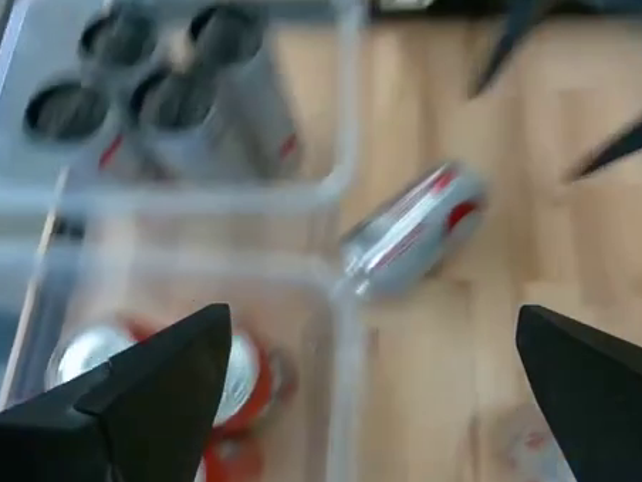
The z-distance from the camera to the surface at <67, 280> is sixteen inches.
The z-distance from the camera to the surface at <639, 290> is fourteen inches.
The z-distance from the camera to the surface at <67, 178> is eleven inches.
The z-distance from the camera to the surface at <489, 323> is fourteen inches.
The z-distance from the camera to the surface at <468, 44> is seventeen inches.
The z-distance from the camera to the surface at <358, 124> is seventeen inches.
